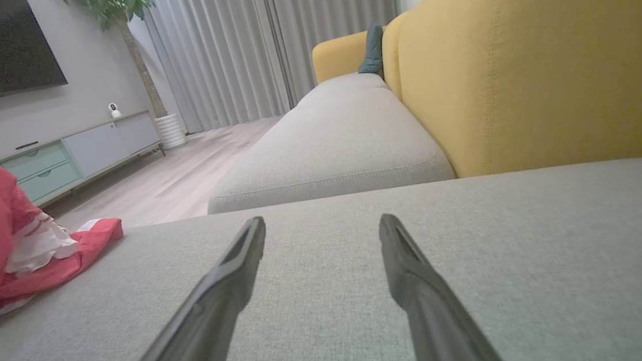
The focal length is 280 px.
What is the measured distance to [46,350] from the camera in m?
0.239

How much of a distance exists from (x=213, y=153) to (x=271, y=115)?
1435 millimetres

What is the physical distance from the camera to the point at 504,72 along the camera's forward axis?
430 millimetres

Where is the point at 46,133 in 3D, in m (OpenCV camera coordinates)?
(-2.240, -0.386, 2.243)

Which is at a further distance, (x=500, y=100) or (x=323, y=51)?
(x=323, y=51)

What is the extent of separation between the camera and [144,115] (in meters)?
2.851

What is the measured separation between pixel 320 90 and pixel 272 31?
201.7 centimetres

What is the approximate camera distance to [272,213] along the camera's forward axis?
405 mm

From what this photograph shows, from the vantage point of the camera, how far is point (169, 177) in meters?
2.187

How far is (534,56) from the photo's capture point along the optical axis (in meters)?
0.407

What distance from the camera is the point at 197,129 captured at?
4.074 metres

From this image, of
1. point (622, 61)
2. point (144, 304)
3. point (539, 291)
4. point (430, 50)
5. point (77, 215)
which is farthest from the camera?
point (77, 215)

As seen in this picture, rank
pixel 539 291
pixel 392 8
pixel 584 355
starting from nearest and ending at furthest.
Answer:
pixel 584 355 → pixel 539 291 → pixel 392 8

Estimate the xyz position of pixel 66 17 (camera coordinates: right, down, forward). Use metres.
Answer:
(-2.341, -1.505, 2.577)

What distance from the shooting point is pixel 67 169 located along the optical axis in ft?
6.608

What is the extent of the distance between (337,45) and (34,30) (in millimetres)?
2472

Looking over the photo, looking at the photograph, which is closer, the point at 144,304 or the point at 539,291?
the point at 539,291

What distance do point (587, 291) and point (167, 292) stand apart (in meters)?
0.352

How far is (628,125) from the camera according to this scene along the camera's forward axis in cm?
41.8

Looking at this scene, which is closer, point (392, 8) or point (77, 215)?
point (77, 215)

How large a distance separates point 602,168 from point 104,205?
2.447 meters

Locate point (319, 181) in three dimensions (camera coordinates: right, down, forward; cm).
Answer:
(-0.4, 0.4, 59.1)

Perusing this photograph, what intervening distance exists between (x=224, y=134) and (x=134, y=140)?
993 millimetres
